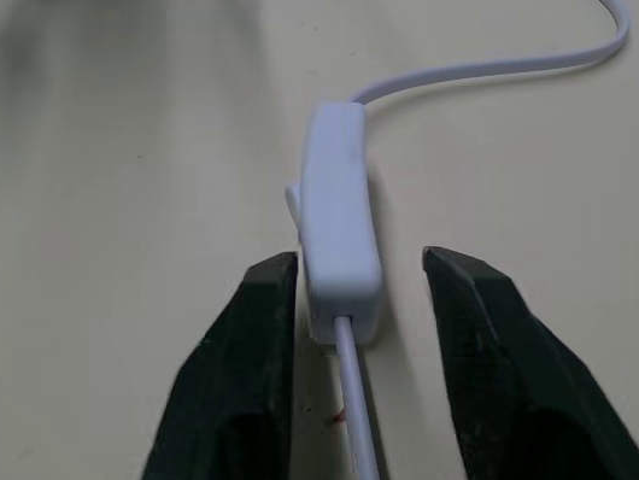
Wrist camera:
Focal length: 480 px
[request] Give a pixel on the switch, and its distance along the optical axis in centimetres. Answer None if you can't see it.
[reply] <341, 221>, 9.7 cm
